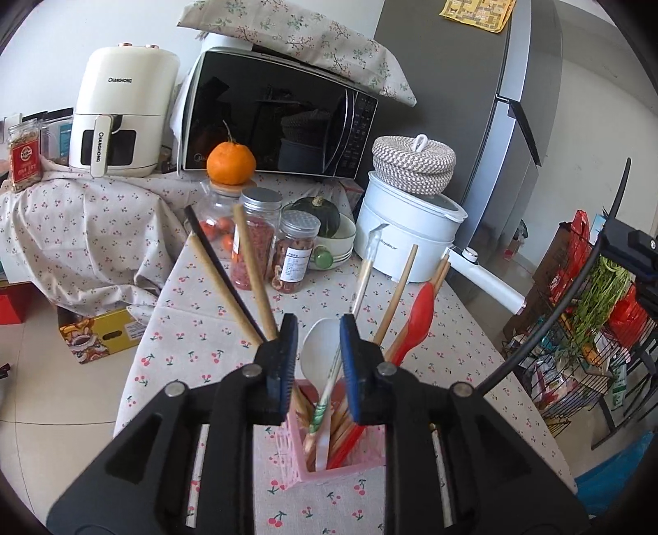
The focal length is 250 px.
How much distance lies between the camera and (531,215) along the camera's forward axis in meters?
1.96

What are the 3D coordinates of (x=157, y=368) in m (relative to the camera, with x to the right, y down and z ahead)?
(-0.179, 0.123, 0.221)

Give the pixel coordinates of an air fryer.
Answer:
(119, 111)

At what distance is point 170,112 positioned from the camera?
445mm

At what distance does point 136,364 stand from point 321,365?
222mm

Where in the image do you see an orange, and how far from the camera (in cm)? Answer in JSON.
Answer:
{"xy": [230, 163], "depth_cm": 35.8}

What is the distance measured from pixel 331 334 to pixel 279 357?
69mm

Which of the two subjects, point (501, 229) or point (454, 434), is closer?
point (454, 434)

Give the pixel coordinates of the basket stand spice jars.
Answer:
(255, 243)

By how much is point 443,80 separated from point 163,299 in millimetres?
872

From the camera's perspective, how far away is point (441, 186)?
0.42 meters

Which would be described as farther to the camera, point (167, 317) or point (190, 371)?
point (167, 317)

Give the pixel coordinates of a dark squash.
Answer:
[321, 212]

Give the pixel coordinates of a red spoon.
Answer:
(418,319)

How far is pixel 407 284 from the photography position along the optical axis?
20.39 inches

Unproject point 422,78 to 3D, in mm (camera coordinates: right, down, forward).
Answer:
(332, -568, 600)

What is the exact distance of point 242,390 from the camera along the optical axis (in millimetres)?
67

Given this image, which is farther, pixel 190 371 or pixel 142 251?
pixel 142 251

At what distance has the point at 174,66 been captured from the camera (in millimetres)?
361

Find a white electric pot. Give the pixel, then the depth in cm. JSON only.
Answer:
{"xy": [407, 235], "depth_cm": 45.1}

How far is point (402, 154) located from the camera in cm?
38.5

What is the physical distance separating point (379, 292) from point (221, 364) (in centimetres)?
31.5

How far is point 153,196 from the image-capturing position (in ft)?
1.36
